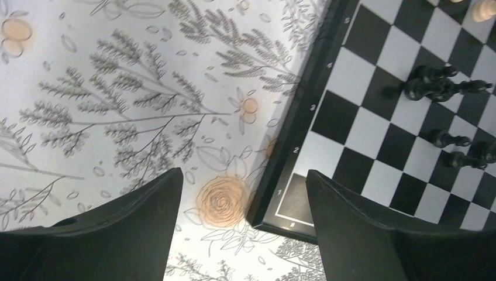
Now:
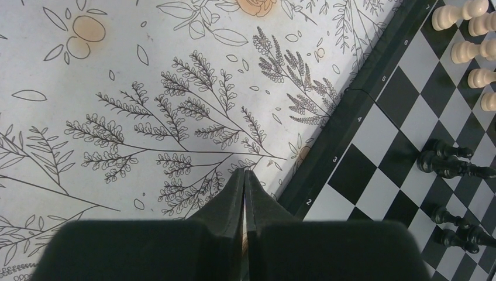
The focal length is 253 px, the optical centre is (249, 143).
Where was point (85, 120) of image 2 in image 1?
[35, 108]
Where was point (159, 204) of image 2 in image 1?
[117, 169]
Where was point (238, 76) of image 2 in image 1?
[163, 45]
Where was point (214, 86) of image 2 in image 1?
[142, 58]
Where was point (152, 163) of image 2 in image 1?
[101, 135]
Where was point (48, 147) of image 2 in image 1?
[10, 134]
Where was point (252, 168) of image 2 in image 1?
[196, 127]
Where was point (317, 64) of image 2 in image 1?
[242, 16]
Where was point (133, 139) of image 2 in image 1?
[80, 117]
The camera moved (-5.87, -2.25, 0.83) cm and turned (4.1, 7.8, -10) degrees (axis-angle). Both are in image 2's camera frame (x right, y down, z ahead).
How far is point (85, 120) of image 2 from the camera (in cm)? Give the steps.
Match in image 1: (35, 108)
Lens distortion: small
With the camera's turn undone = (35, 108) rotated by (-4.1, -7.8, 10) degrees = (-19, 78)
Parallax in x = -19 - 85 = -104 px
Pixels from centre = -19 - 249 = -268 px
Depth = (focal length · move right - pixels from centre · move ahead) / parallax = (253 · (-5.87) - (-268) · 0.83) / (-104) = (-1485.11 - (-222.44)) / (-104) = -1262.67 / (-104) = 12.1 cm
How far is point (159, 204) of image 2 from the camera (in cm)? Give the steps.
Match in image 1: (117, 169)
Lens distortion: small
With the camera's turn undone = (117, 169) rotated by (-4.1, -7.8, 10) degrees = (64, 162)
Parallax in x = 64 - 159 = -95 px
Pixels from centre = 64 - 249 = -185 px
Depth = (focal length · move right - pixels from centre · move ahead) / parallax = (253 · (-5.87) - (-185) · 0.83) / (-95) = (-1485.11 - (-153.55)) / (-95) = -1331.56 / (-95) = 14.0 cm
